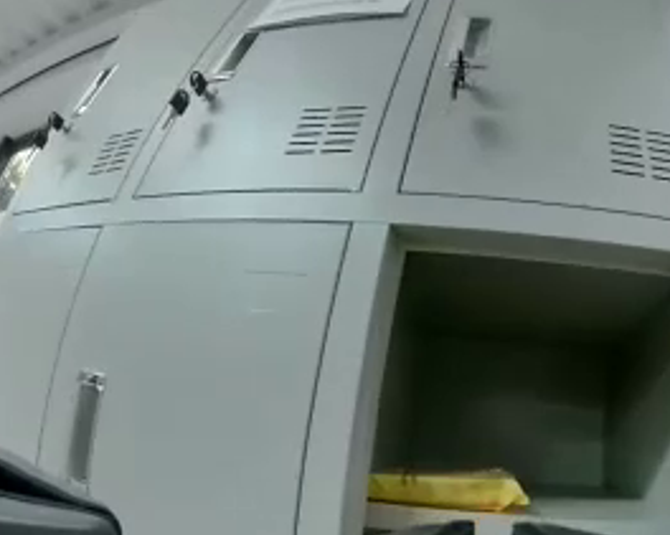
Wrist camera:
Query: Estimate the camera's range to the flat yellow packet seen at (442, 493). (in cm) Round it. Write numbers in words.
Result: Twenty-five centimetres
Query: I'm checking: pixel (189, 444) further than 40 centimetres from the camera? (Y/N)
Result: N
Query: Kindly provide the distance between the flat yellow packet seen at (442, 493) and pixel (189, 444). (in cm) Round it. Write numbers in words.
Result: Nineteen centimetres
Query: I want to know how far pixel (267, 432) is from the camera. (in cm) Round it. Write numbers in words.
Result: Twenty-six centimetres
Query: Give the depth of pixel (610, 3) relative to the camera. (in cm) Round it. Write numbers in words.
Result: Thirty-five centimetres
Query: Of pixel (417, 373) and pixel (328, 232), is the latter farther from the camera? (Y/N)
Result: N
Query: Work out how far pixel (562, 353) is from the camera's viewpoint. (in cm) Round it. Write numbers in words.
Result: Fifty-four centimetres
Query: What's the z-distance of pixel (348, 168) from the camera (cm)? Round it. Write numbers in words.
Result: Thirty-three centimetres
